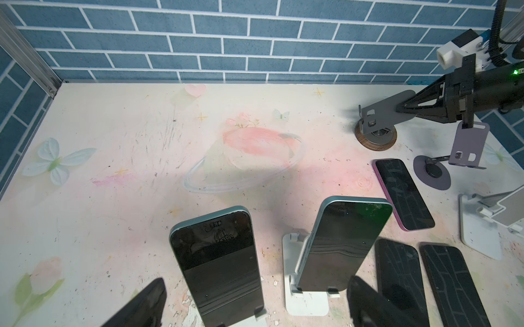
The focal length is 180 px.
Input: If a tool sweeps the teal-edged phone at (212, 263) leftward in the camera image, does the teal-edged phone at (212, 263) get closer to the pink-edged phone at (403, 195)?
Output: no
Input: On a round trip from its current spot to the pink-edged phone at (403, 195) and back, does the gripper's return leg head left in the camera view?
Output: yes
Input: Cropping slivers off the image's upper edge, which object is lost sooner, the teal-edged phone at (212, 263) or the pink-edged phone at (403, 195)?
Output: the pink-edged phone
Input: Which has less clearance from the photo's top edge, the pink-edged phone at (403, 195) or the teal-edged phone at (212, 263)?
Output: the pink-edged phone
